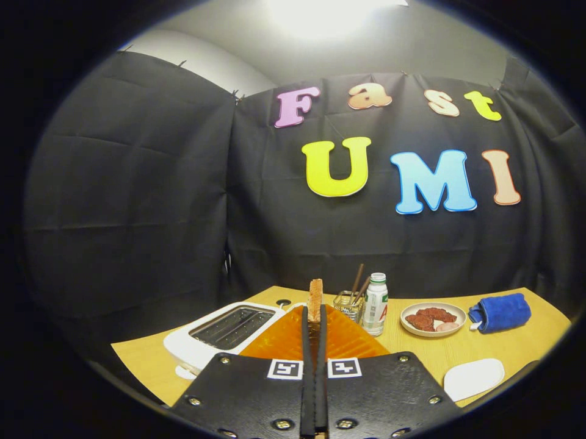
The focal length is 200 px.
From where the picture was taken, the spot at pixel 168,302 is about 26.3 in away.
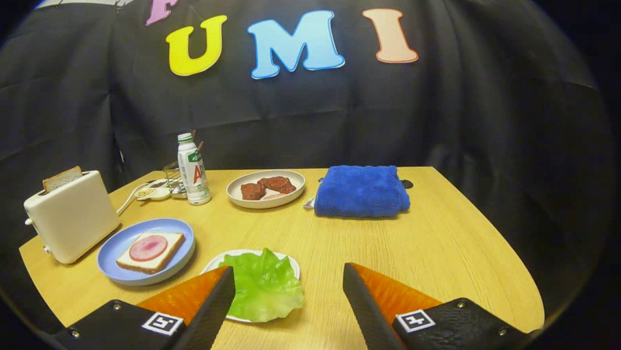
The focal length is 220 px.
From where the picture was taken, the spot at pixel 412,251 is about 12.1 in away.
